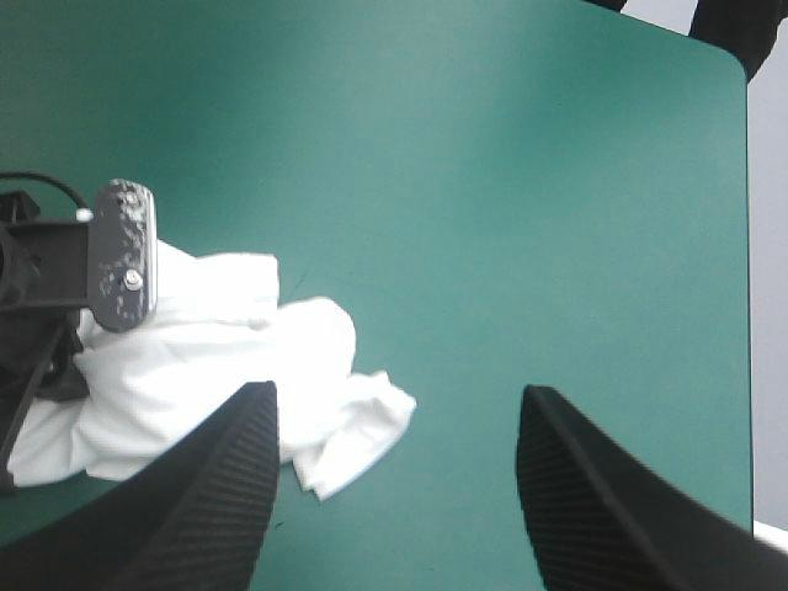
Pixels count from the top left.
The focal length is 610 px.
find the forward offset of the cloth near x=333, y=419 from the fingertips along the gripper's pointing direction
about 23.9 centimeters

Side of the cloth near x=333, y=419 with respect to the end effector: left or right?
left

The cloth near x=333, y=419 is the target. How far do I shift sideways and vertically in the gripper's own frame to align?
left by 4.2 centimeters, then down by 16.4 centimeters

